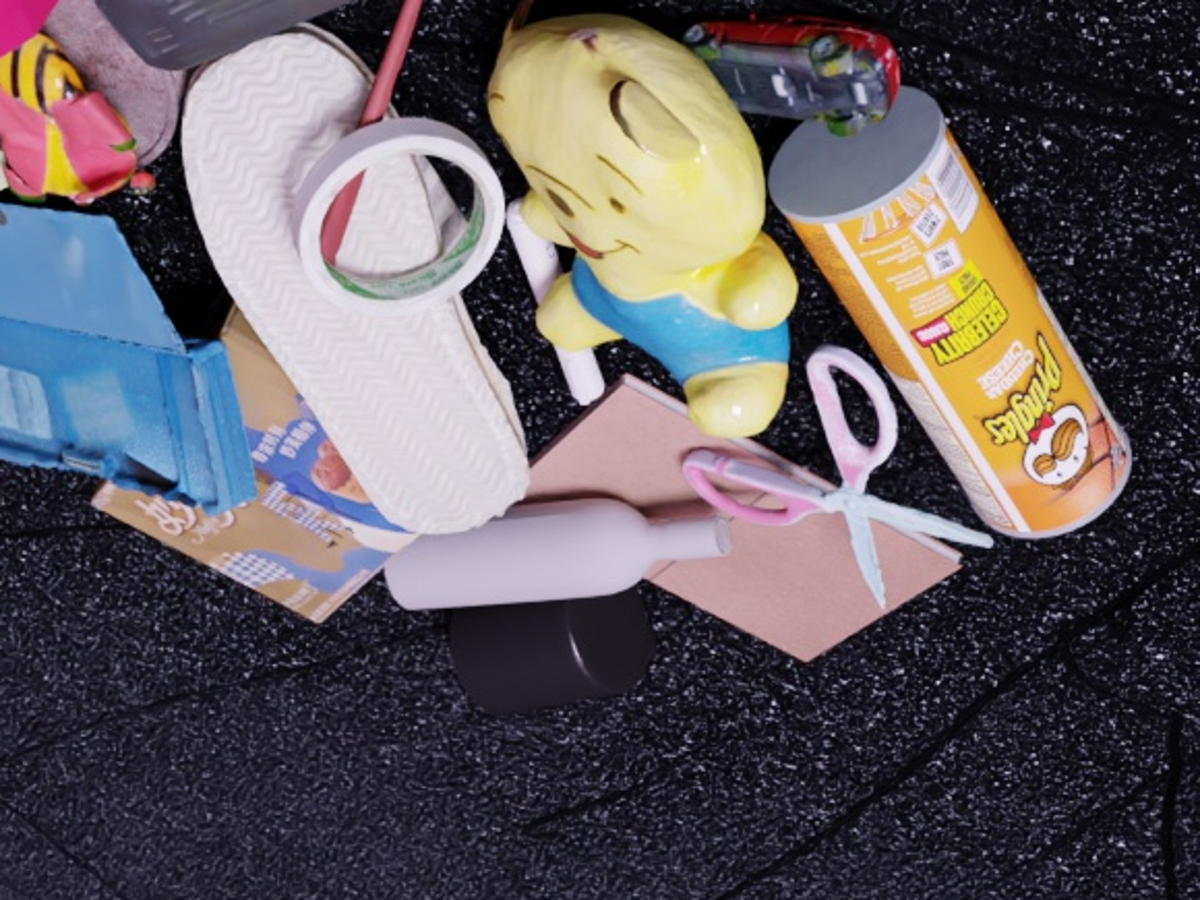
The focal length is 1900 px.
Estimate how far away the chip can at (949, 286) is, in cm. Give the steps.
Edge pixels: (813, 121), (1052, 537)
Physical size parallel to the image plane ≈ 20.8 cm
Size in the image = √((1052 - 813)² + (537 - 121)²) = 480 px
Distance = focal length × physical size / size in the image = 1900 × 20.8 / 480 = 82.3 cm
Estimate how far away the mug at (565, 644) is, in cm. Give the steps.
Edge pixels: (455, 666), (655, 643)
Physical size parallel to the image plane ≈ 11.8 cm
Size in the image = √((655 - 455)² + (666 - 643)²) = 201 px
Distance = focal length × physical size / size in the image = 1900 × 11.8 / 201 = 111.5 cm
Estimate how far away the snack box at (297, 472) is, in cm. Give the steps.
Edge pixels: (234, 307), (318, 622)
Physical size parallel to the image plane ≈ 17.8 cm
Size in the image = √((318 - 234)² + (622 - 307)²) = 326 px
Distance = focal length × physical size / size in the image = 1900 × 17.8 / 326 = 103.7 cm
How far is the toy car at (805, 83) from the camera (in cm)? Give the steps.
Edge pixels: (684, 41), (898, 91)
Physical size parallel to the image plane ≈ 8.9 cm
Size in the image = √((898 - 684)² + (91 - 41)²) = 220 px
Distance = focal length × physical size / size in the image = 1900 × 8.9 / 220 = 76.9 cm
